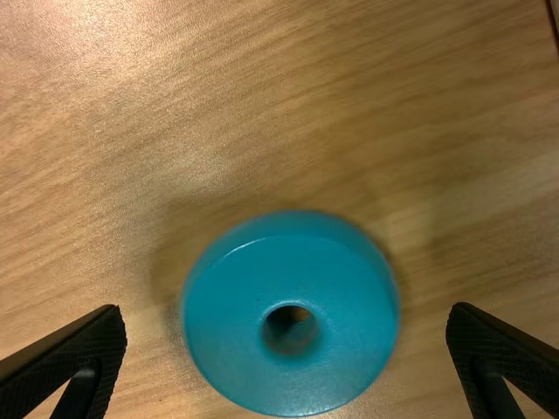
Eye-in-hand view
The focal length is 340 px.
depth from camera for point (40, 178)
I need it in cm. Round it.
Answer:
Depth: 10 cm.
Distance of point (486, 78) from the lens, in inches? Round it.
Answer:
Depth: 4 in.
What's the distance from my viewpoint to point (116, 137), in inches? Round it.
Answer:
It's about 4 in away.
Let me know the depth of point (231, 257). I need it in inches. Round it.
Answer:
3 in or so.
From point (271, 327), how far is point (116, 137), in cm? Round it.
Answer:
Estimated: 7 cm.
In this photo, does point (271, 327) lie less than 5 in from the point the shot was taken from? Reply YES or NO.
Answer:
YES
